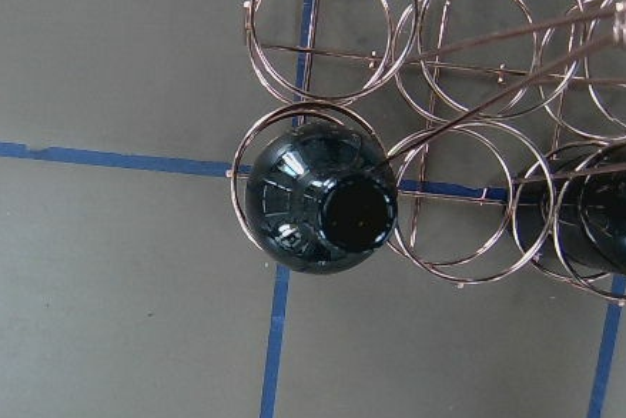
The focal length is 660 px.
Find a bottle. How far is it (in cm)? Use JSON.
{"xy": [324, 201], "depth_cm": 21.3}
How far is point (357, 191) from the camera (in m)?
0.211
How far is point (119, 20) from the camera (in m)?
0.452
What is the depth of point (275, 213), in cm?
29.8
